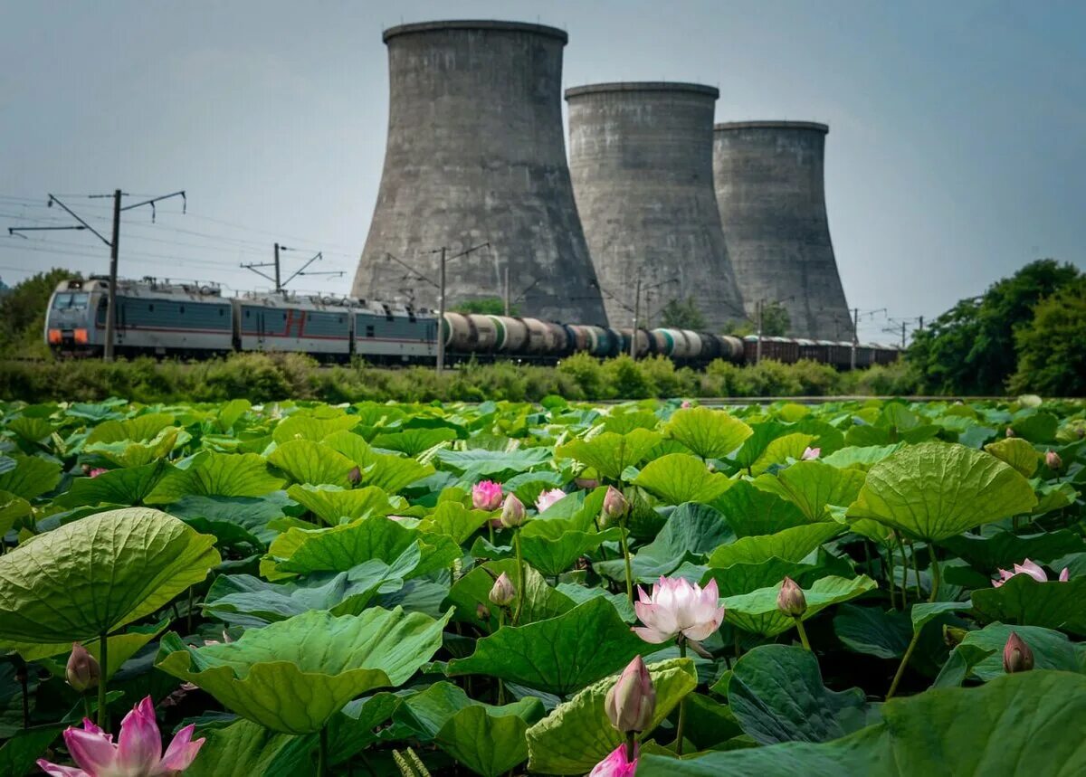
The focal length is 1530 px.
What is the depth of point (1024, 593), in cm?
311.1
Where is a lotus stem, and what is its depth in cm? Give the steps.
Location: (102, 682)
Edges: (103, 631), (103, 731)
Span in the image = 731 - 631 = 100 px
Physical span ≈ 17.8 cm
Distance = focal length · physical span / span in the image = 1530 · 17.8 / 100 = 272.3 cm
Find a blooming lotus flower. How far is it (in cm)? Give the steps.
Location: (678, 610)
Edges: (637, 614), (723, 608)
Span in the image = √((723 - 637)² + (614 - 608)²) = 86 px
Physical span ≈ 15.1 cm
Distance = focal length · physical span / span in the image = 1530 · 15.1 / 86 = 268.6 cm
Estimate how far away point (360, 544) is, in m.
3.46
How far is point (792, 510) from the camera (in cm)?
386.1
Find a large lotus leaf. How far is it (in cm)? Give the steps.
Location: (306, 664)
Edges: (161, 668), (439, 642)
Span in the image = √((439 - 161)² + (668 - 642)²) = 279 px
Physical span ≈ 47.0 cm
Distance = focal length · physical span / span in the image = 1530 · 47.0 / 279 = 257.7 cm
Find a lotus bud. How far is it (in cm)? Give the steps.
Location: (631, 698)
Edges: (624, 733), (639, 656)
Span in the image = √((639 - 624)² + (733 - 656)²) = 78 px
Physical span ≈ 11.5 cm
Distance = focal length · physical span / span in the image = 1530 · 11.5 / 78 = 225.6 cm
